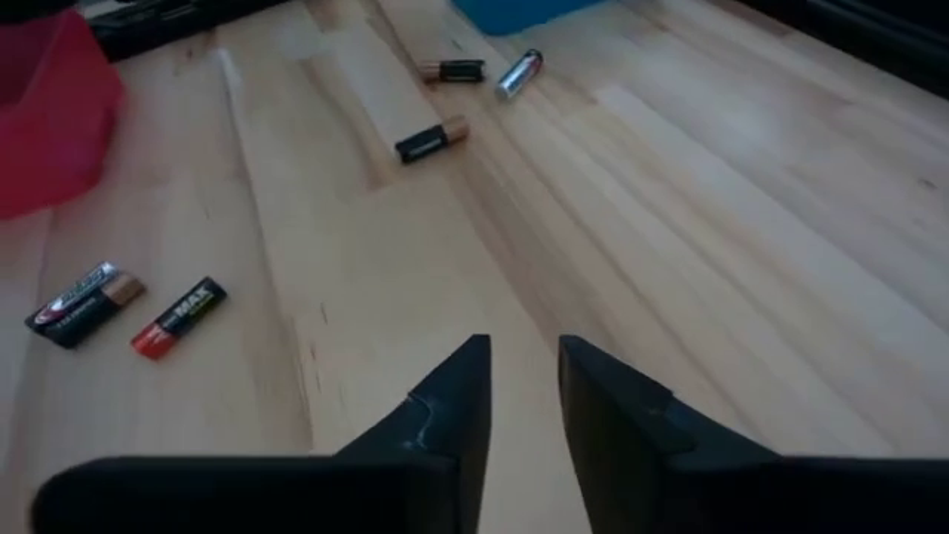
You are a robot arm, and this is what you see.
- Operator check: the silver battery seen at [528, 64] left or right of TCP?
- Right
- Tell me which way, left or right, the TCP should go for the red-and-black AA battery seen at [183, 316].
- Left
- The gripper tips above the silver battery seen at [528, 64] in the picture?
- No
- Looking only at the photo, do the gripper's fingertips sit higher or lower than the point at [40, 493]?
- Higher
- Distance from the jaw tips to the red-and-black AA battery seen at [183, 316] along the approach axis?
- 12.7 centimetres
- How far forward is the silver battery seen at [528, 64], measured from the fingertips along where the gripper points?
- 27.5 centimetres
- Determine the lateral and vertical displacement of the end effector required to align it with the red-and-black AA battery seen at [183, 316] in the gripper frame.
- Left: 16.5 centimetres; down: 5.4 centimetres
